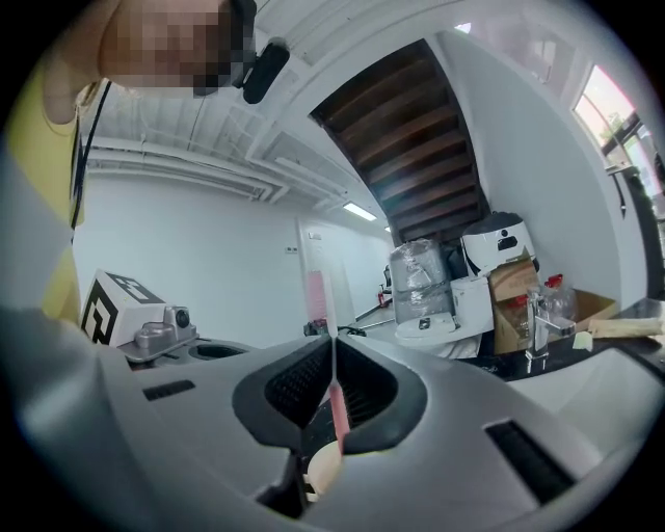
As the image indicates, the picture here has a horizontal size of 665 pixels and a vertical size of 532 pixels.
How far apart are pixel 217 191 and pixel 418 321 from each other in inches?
104.17

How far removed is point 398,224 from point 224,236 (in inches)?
94.06

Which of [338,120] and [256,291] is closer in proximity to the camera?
[338,120]

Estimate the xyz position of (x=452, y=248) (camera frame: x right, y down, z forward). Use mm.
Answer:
(1537, -174, 1764)

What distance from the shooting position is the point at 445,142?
1161mm

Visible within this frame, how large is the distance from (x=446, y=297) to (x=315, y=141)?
2.044 meters

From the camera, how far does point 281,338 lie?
6.363 ft

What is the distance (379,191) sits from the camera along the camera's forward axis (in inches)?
74.78

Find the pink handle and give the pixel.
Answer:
(335,400)

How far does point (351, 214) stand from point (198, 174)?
3.362 metres

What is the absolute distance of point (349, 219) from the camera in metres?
3.934

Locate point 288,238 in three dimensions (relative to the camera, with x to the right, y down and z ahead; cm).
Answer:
(-73.8, -37.8, 242.3)

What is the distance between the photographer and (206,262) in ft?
4.842

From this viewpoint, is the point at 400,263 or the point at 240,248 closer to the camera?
the point at 400,263

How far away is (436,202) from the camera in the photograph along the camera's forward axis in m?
1.779

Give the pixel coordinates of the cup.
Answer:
[324,469]

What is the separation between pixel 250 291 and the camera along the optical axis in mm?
1802

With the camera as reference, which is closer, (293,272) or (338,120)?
(338,120)

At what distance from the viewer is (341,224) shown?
3.617m
